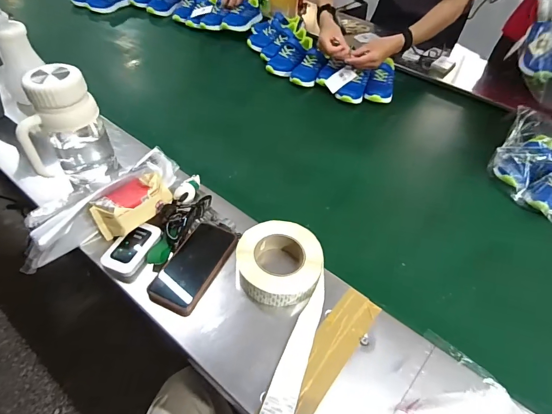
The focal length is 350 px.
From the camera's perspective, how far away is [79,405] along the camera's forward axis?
104.1 centimetres

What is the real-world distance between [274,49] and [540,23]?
27.18 inches

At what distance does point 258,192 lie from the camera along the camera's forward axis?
29.41 inches

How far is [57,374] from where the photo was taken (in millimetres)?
1094

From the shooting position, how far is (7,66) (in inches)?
31.13

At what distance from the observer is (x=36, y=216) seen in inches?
25.15

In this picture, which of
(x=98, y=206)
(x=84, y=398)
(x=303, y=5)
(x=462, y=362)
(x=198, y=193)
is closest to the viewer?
(x=462, y=362)

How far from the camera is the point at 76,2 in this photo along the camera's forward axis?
1.343 meters

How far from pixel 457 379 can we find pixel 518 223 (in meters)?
0.411

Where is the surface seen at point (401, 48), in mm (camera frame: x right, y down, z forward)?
(330, -418, 918)

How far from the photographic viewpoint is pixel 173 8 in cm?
132.1

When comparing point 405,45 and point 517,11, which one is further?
point 517,11

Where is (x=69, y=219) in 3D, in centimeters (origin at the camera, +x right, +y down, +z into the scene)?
(-32.7, 2.0, 55.2)

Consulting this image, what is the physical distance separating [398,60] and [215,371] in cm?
104.3

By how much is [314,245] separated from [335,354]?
16.4 centimetres

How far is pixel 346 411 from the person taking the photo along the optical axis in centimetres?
45.2

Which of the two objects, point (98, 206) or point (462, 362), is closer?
point (462, 362)

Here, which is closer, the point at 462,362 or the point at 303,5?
the point at 462,362

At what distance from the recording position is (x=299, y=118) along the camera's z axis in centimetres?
90.3

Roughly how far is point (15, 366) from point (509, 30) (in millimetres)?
1864

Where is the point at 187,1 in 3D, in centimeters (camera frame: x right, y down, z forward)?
(-32.8, -76.5, 129.7)

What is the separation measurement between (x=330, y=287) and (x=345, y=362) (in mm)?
118

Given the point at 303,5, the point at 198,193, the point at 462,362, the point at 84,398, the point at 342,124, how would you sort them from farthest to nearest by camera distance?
the point at 303,5 → the point at 84,398 → the point at 342,124 → the point at 198,193 → the point at 462,362
